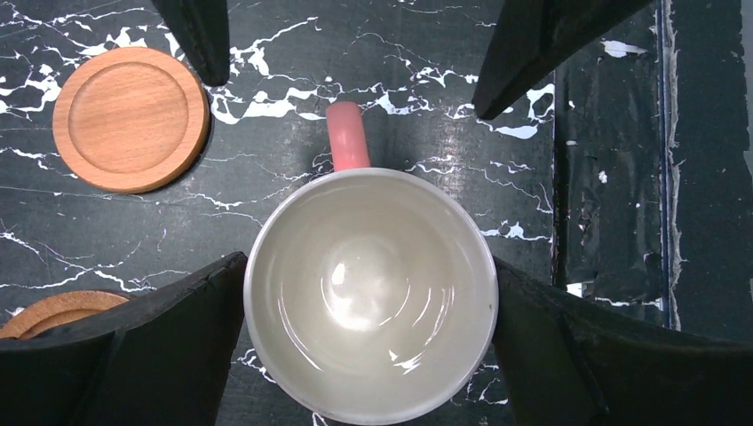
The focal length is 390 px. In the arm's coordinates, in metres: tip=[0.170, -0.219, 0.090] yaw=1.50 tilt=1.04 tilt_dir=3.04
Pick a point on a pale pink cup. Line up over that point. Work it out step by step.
Pale pink cup: at (369, 287)
Where the gripper would land: (363, 262)
Offset right in the image ≈ 0.002 m
Offset up in the image ≈ -0.010 m
Image right, in the arm's axes = (cos(yaw), sin(yaw)) = (cos(1.50), sin(1.50)) = (0.071, 0.997)
Image up, in the arm's axes = (-sin(yaw), cos(yaw)) = (-0.997, 0.071)
Move = offset right × image right + offset up × image up = 0.002 × (0.071, 0.997) + (-0.010) × (-0.997, 0.071) = (0.010, 0.001) m
New position = tip + move = (0.170, -0.219) + (0.010, 0.001) = (0.180, -0.218) m
Distance to move = √(0.010² + 0.001²) = 0.010 m
Lined up before the move (within 0.02 m)? 0.010 < 0.02, so yes
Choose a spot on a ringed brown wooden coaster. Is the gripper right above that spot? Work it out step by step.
Ringed brown wooden coaster: at (131, 108)
Where the gripper would land: (363, 262)
Offset right in the image ≈ -0.136 m
Offset up in the image ≈ 0.093 m
Image right, in the arm's axes = (cos(yaw), sin(yaw)) = (cos(1.50), sin(1.50)) = (0.071, 0.997)
Image up, in the arm's axes = (-sin(yaw), cos(yaw)) = (-0.997, 0.071)
Move = offset right × image right + offset up × image up = -0.136 × (0.071, 0.997) + 0.093 × (-0.997, 0.071) = (-0.102, -0.129) m
New position = tip + move = (0.170, -0.219) + (-0.102, -0.129) = (0.068, -0.348) m
Distance to move = √((-0.102)² + (-0.129)²) = 0.164 m
Lined up (within 0.02 m)? 0.164 ≥ 0.02, so no
